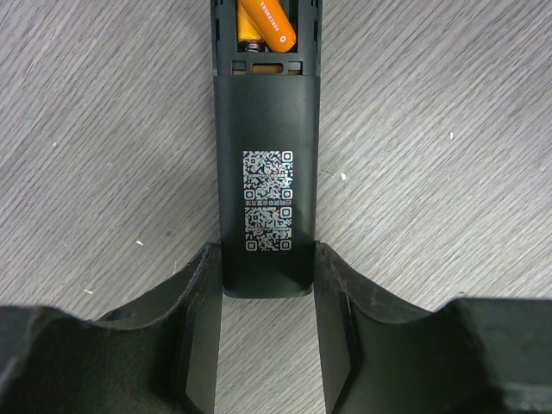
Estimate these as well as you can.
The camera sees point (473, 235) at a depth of 0.155 m.
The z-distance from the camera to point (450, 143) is 0.146 m.
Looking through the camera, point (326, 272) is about 0.106 m away.
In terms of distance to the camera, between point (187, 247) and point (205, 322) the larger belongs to point (187, 247).
